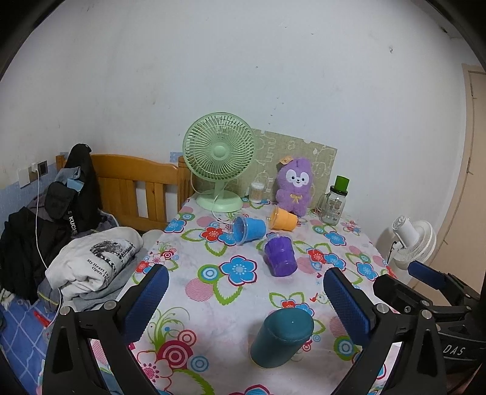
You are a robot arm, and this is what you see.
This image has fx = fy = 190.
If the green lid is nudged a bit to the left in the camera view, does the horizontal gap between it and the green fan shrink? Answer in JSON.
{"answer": "yes"}
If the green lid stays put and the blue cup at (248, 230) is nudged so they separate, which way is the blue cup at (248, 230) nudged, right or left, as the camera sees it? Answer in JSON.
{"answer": "left"}
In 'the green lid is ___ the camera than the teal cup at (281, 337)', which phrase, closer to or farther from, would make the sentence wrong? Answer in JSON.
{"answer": "closer to"}
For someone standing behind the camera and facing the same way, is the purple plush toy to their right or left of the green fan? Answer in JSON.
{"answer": "right"}
